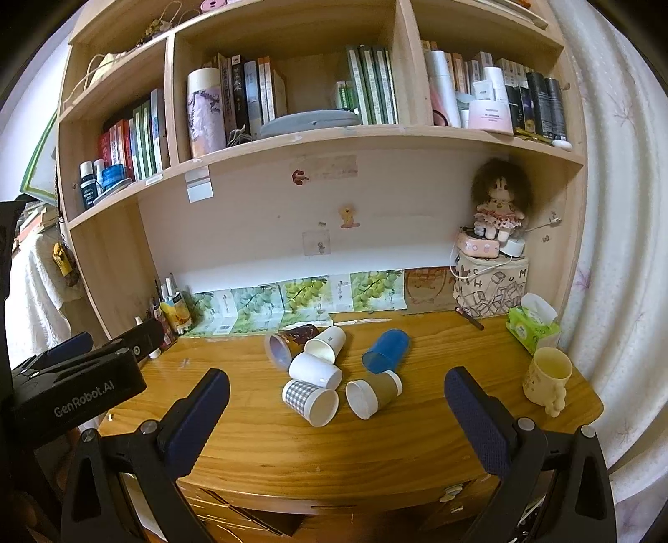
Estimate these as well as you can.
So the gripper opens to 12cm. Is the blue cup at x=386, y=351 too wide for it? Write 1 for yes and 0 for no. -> 0
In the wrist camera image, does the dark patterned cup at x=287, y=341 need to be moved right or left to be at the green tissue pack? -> Right.
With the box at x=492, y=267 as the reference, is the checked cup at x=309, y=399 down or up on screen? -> Down.
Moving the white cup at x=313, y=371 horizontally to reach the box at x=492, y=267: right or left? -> Right.
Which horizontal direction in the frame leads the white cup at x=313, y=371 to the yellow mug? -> Right.
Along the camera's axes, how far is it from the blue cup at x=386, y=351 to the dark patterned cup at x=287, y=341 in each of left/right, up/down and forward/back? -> Left by 20.0cm, up by 1.3cm, forward by 3.6cm.
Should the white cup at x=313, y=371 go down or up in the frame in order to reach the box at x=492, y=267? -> Up.
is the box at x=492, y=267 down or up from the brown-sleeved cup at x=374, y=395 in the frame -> Up.
